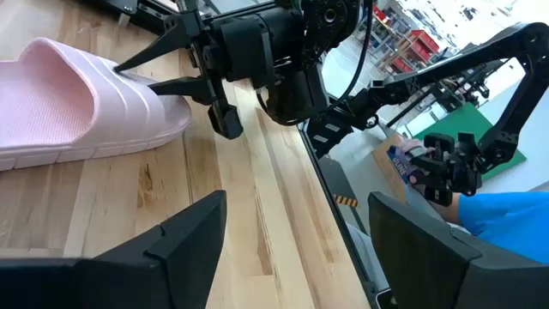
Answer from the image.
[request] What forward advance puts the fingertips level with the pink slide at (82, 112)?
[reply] approx. 13.6 cm
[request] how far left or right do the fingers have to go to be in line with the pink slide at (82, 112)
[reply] left 17.5 cm
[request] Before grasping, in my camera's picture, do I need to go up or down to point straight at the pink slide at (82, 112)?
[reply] up
